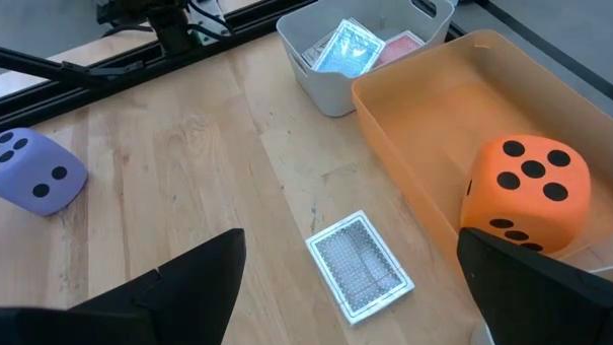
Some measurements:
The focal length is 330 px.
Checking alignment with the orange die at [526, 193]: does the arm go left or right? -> right
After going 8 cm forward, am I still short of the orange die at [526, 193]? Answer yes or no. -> Yes
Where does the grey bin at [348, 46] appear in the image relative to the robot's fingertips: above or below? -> Above
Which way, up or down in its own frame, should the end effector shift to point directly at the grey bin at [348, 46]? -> up
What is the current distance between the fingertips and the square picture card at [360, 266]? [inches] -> 8.0
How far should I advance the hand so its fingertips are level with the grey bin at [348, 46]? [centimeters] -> 35.8
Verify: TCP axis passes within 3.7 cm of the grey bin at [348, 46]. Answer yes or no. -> No
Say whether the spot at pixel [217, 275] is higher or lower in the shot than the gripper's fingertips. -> Lower
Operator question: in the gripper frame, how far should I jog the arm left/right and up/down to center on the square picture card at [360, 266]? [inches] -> 1.1 right / 4.8 down
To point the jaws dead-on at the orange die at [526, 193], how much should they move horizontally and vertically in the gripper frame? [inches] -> 5.8 right / 1.5 down
